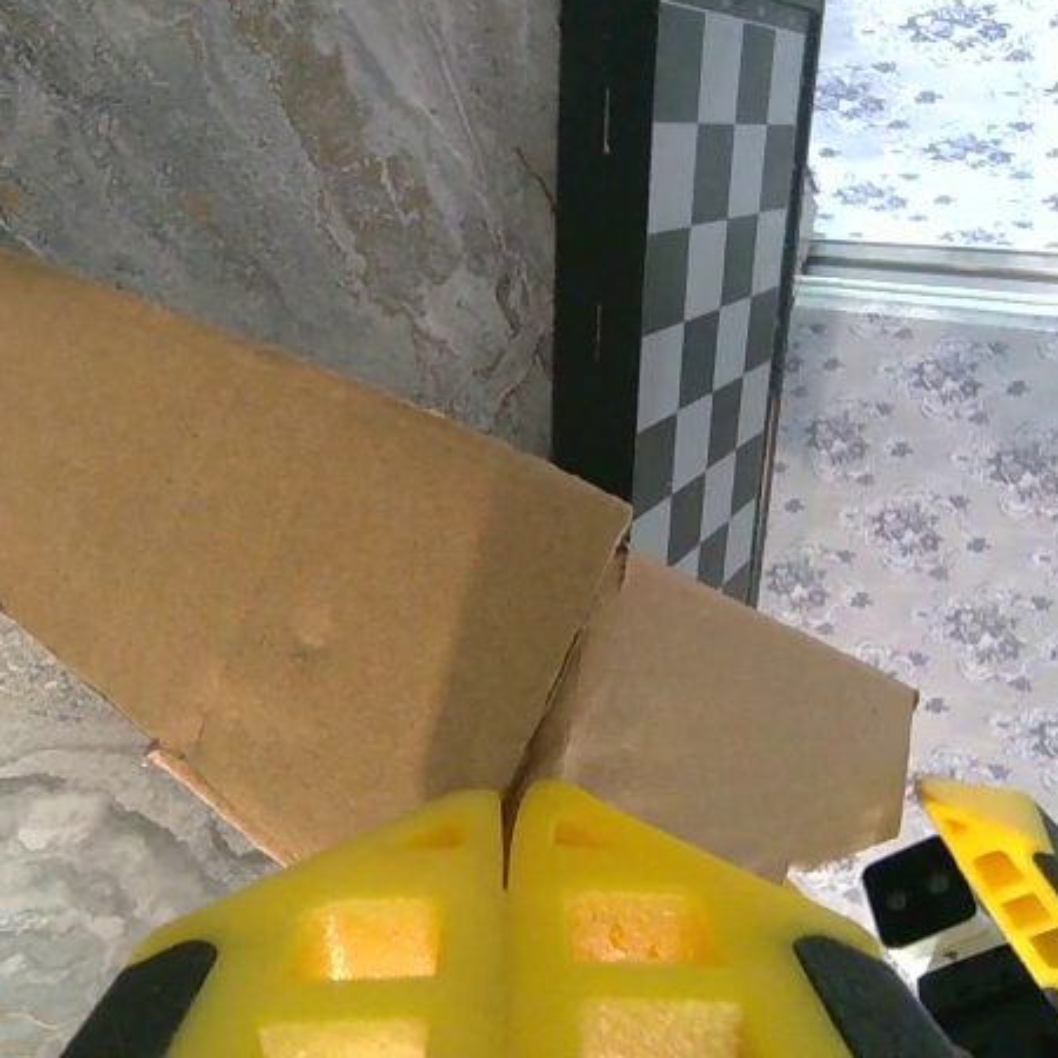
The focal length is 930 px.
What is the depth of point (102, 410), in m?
0.14
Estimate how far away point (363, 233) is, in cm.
28.2
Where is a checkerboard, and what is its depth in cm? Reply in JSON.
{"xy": [718, 142], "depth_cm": 38.5}
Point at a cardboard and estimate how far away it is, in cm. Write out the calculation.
Pixel: (316, 581)
Opposite edges: (276, 855), (456, 425)
Size in the image = √((456 − 276)² + (855 − 425)²) = 466 px
True size ≈ 5.6 cm
Distance from the camera = focal length × true size / size in the image = 930 × 5.6 / 466 = 11.2 cm
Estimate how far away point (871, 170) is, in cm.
59.1
